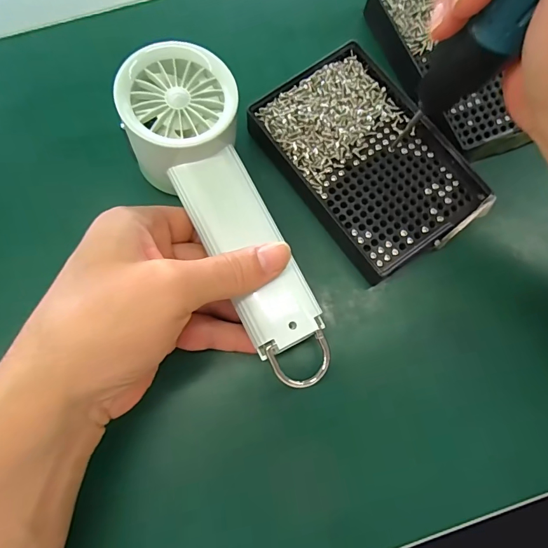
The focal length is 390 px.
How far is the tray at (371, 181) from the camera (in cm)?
25.2
